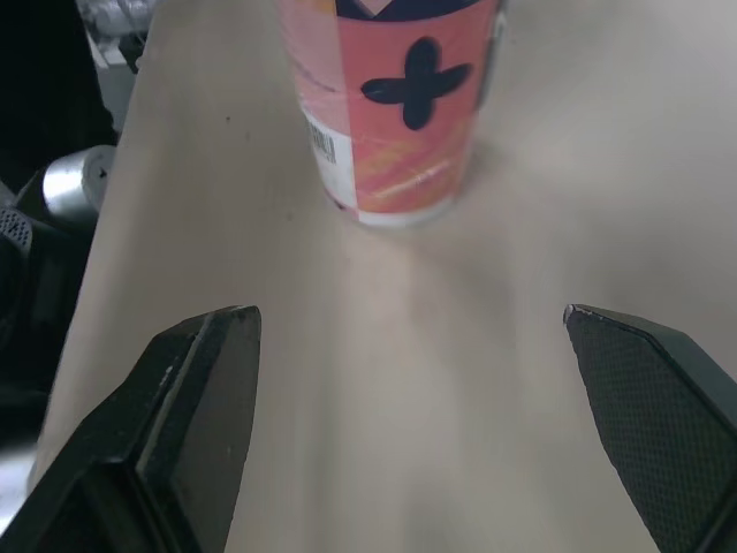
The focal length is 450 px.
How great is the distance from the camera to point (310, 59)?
0.121 metres

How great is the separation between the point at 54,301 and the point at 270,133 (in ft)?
0.704

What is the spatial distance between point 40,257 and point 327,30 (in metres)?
0.294

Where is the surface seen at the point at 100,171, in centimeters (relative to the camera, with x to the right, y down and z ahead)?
(-22.3, -8.7, 36.8)

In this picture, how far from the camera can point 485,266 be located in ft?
0.558

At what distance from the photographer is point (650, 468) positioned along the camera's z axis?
0.072 m

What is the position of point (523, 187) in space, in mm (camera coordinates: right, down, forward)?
(63, -37, 185)

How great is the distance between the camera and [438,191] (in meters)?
0.170

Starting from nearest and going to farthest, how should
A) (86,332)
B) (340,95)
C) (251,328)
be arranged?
(251,328), (340,95), (86,332)

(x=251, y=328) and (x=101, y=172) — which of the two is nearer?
(x=251, y=328)

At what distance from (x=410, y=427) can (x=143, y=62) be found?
0.753 ft

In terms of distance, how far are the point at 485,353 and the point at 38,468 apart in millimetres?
151

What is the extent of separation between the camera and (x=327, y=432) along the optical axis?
14.4cm

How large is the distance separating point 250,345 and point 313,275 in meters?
0.082

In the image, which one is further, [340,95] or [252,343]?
[340,95]

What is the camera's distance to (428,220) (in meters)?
0.181

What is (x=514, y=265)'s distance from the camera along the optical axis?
170 millimetres

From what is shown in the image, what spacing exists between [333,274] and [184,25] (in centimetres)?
18.4

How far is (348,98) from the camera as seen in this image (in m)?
0.126

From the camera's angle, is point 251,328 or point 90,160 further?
point 90,160

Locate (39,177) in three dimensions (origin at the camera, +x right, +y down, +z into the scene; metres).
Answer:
(-0.273, -0.081, 0.366)

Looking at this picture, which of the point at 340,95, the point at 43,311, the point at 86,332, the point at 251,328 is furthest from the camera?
the point at 43,311

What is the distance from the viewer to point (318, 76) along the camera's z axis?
12.4 centimetres
